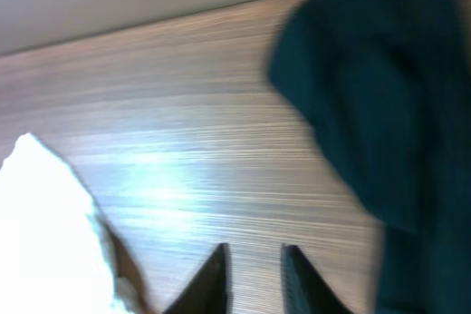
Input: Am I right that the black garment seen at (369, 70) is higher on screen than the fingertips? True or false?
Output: true
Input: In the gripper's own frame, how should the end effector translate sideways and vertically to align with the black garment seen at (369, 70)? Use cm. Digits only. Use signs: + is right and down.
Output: +8.5, -3.1
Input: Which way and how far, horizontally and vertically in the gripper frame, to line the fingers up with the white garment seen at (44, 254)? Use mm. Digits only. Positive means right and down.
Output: -281, +206
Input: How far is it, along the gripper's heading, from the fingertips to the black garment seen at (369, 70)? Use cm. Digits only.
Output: 17.0
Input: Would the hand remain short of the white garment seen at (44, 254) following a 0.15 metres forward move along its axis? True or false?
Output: true
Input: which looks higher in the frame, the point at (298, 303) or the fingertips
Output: the fingertips
